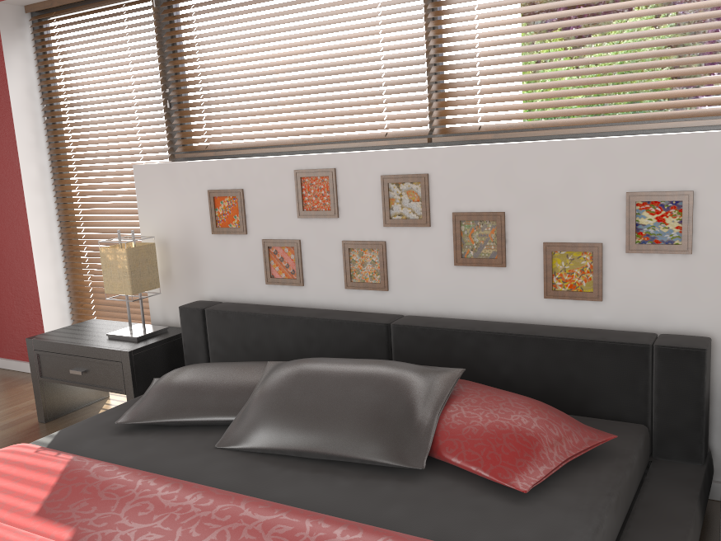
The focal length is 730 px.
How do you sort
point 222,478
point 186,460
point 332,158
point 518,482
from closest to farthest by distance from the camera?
point 518,482
point 222,478
point 186,460
point 332,158

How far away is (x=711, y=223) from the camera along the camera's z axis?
230cm

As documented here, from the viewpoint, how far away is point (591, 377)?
93.7 inches

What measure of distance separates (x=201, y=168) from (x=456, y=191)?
48.8 inches

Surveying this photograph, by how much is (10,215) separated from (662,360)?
361cm

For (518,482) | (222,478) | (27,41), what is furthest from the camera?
(27,41)

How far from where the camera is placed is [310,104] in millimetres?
3351

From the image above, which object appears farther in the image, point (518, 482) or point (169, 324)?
point (169, 324)

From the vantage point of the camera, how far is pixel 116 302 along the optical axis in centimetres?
418

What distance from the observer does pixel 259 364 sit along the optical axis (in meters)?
2.68

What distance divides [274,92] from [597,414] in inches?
80.5

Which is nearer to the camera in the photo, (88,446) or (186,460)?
(186,460)

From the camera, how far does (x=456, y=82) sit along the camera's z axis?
2.93 m

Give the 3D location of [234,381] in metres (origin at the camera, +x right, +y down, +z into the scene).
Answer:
(-0.45, 0.39, 2.57)

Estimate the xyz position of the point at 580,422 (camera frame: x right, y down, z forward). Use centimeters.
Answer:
(64, 45, 214)

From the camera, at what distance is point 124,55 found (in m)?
3.80

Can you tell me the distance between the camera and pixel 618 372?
2.34 m

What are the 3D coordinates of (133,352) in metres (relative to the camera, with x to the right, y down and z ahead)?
(-0.98, 0.35, 3.13)

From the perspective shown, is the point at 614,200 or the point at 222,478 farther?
the point at 614,200

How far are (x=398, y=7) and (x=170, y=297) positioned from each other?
1.71 metres

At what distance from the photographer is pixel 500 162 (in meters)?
2.60

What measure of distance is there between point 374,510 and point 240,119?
226 cm

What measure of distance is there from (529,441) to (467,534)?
1.23 ft
